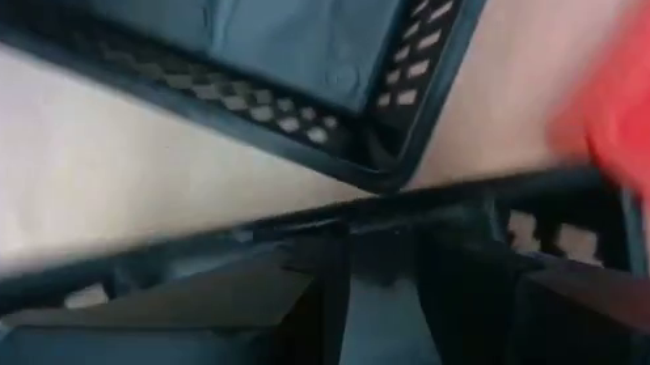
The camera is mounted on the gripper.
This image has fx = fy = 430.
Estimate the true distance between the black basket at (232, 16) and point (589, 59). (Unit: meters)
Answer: About 0.125 m.
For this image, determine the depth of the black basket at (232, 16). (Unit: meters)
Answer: About 0.149 m.
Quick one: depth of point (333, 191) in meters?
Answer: About 0.147 m.
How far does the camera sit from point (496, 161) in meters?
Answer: About 0.144 m.
